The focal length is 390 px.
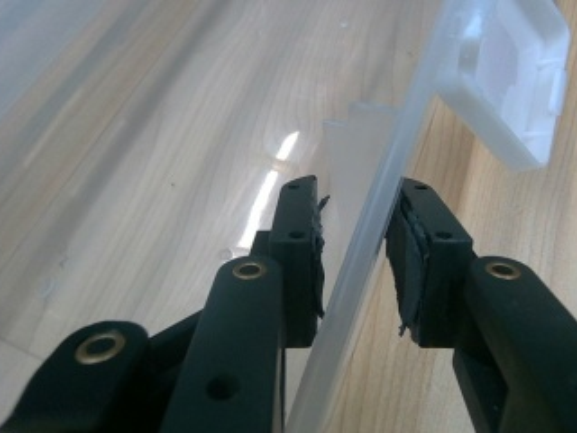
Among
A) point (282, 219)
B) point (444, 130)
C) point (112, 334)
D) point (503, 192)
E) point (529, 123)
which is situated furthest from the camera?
point (444, 130)

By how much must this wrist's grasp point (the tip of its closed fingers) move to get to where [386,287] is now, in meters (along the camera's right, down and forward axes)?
(0.022, 0.029, 0.056)

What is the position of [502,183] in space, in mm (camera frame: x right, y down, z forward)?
(102, -16, 178)

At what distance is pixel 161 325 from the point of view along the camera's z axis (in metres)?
0.18

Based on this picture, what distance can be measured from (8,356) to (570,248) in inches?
9.96

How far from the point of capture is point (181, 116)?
231mm

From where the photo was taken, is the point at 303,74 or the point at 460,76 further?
the point at 303,74

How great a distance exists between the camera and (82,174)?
22.5cm

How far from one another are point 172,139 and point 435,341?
0.609 feet

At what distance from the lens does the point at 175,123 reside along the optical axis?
230 millimetres

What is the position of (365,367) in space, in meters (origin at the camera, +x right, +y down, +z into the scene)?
(0.031, 0.060, 0.154)

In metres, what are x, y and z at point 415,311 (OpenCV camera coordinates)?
(0.028, 0.020, 0.082)

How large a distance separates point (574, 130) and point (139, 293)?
22.6 cm

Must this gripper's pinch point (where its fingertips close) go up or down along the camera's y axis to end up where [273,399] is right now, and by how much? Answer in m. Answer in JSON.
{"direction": "down", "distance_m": 0.021}

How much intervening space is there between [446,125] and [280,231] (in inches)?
5.85

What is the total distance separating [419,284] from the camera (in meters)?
0.08

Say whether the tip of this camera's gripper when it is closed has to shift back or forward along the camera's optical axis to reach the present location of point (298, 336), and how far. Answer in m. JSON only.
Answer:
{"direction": "back", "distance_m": 0.025}

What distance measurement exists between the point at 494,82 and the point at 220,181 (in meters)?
0.14

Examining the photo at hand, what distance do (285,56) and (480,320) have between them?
21.1cm

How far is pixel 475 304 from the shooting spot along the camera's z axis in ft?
0.22

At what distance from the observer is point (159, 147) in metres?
0.22

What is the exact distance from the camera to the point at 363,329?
0.526 ft

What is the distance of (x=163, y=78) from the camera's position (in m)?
0.25

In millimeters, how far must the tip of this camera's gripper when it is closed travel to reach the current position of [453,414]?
89

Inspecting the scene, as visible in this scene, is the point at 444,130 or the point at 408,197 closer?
the point at 408,197

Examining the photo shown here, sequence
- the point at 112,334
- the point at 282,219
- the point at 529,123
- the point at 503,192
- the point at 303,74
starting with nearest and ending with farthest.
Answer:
the point at 112,334
the point at 282,219
the point at 529,123
the point at 503,192
the point at 303,74

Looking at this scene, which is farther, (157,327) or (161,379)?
(157,327)
